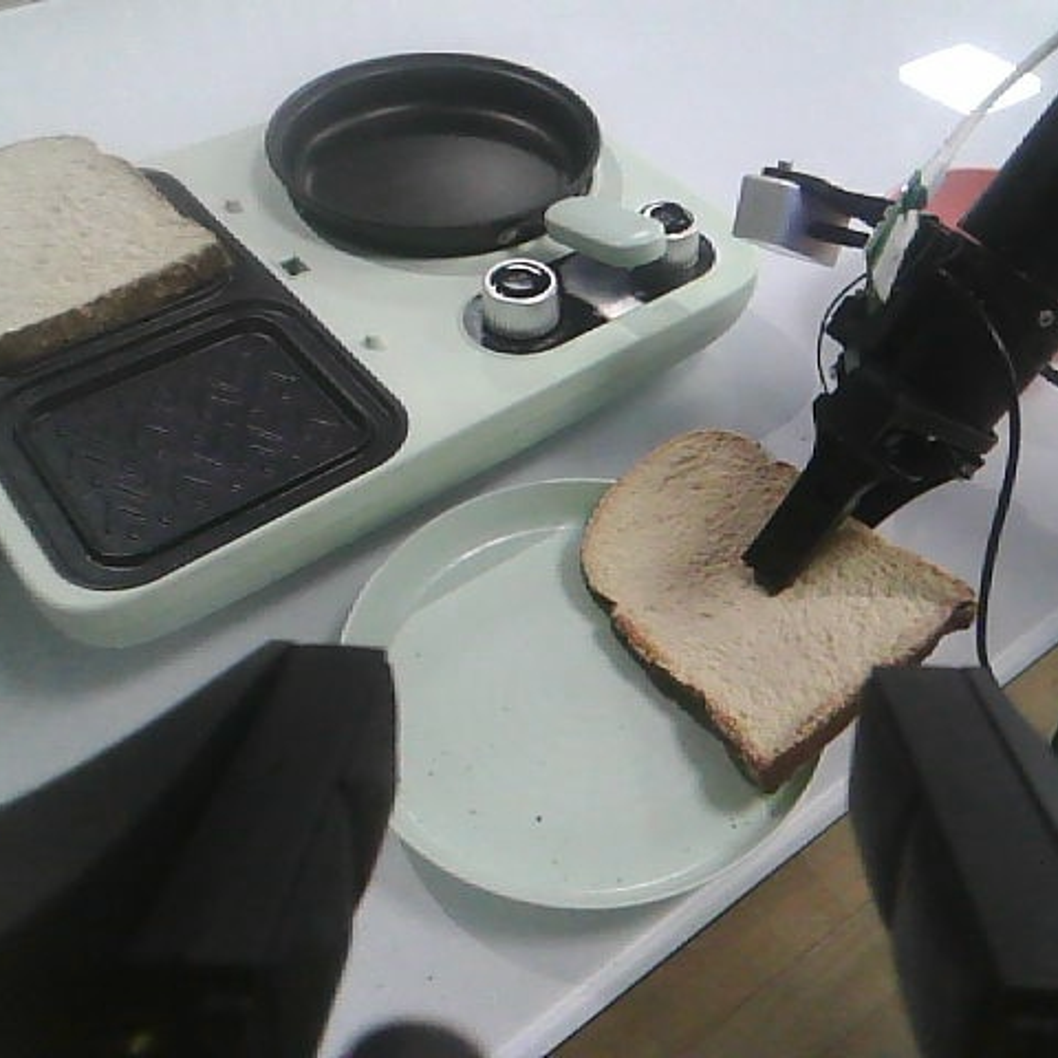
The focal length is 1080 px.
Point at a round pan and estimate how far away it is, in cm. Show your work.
Position in the image: (417, 155)
Edge pixels: (267, 155), (596, 155)
Size in the image = 596 - 267 = 329 px
Actual size ≈ 16.0 cm
Distance = focal length * actual size / size in the image = 1080 * 16.0 / 329 = 52.5 cm
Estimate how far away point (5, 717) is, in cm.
40.1
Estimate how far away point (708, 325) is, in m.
0.508
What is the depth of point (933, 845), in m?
0.088
